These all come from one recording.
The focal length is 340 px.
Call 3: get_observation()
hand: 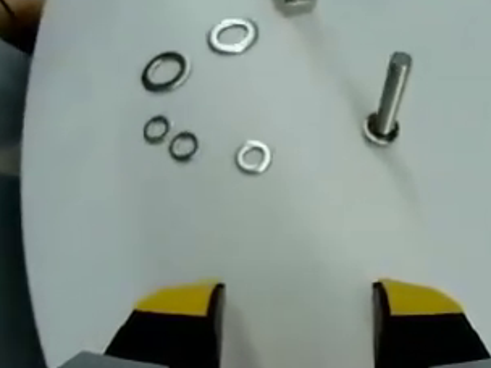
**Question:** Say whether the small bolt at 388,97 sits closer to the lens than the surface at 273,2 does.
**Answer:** Yes

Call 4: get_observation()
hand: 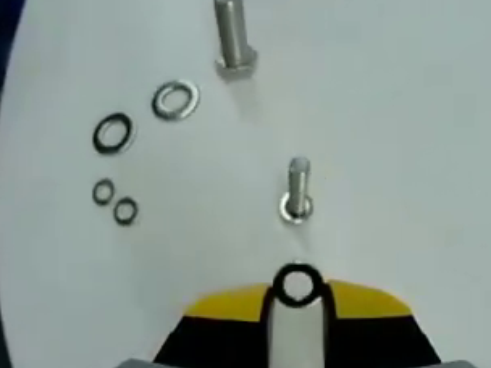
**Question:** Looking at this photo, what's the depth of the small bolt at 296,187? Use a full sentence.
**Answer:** The small bolt at 296,187 appears at a camera distance of 16.9 cm.

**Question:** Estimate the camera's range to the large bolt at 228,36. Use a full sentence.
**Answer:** Along the camera's viewing axis, the large bolt at 228,36 is 22.2 cm out.

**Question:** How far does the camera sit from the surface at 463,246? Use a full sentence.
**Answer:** The surface at 463,246 appears at a camera distance of 18.2 cm.

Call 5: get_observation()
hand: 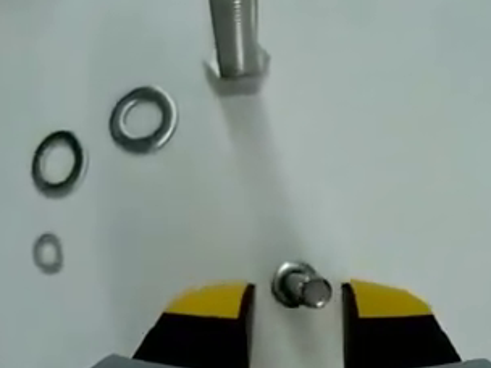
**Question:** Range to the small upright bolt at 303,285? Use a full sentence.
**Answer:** The z-distance from the camera to the small upright bolt at 303,285 is 13.7 cm.

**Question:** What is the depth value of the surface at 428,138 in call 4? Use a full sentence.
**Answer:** The distance from the camera to the surface at 428,138 in call 4 is 21.6 cm.

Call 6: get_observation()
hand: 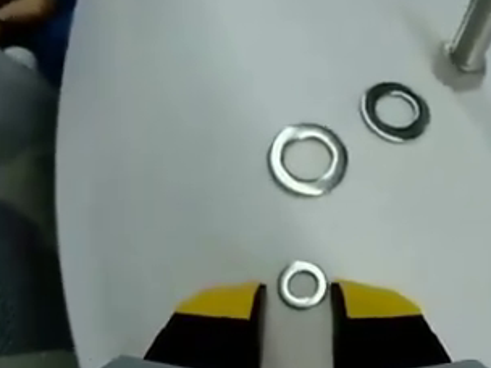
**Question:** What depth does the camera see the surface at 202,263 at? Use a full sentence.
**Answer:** The camera sees the surface at 202,263 at a depth of 14.0 cm.

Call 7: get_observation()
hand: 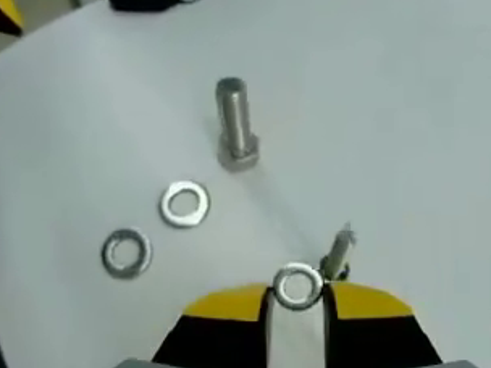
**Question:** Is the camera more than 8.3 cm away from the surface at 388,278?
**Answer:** Yes

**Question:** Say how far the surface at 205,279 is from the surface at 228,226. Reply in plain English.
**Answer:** Straight-line distance, the surface at 205,279 to the surface at 228,226: 3.9 cm.

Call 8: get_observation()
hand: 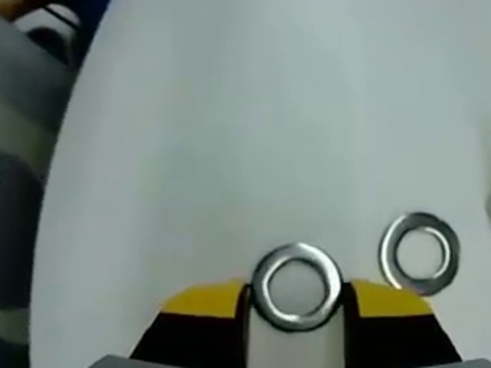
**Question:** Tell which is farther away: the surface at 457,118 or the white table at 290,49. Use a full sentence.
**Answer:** Seen from the camera, of the surface at 457,118 and the white table at 290,49 the further one is the white table at 290,49.

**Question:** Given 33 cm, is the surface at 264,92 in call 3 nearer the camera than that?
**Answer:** Yes

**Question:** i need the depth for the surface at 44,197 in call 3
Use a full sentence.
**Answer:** The camera sees the surface at 44,197 in call 3 at a depth of 19.9 cm.

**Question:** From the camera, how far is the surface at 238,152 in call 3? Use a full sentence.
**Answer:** From the look of it, the surface at 238,152 in call 3 is 18.7 cm from the camera.

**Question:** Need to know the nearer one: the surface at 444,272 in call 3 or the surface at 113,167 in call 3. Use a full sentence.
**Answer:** From the camera's viewpoint, the closer of the surface at 444,272 in call 3 and the surface at 113,167 in call 3 is the surface at 444,272 in call 3.

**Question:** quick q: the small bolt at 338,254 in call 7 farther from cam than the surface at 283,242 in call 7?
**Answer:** No

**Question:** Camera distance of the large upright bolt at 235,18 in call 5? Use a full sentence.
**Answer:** From where the picture was taken, the large upright bolt at 235,18 in call 5 is about 12.5 cm away.

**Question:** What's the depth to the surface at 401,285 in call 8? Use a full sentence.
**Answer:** Measured from the camera, the surface at 401,285 in call 8 is 12.4 cm away.

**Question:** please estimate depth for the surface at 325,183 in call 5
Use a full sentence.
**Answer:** The picture puts the surface at 325,183 in call 5 at a depth of 15.8 cm.

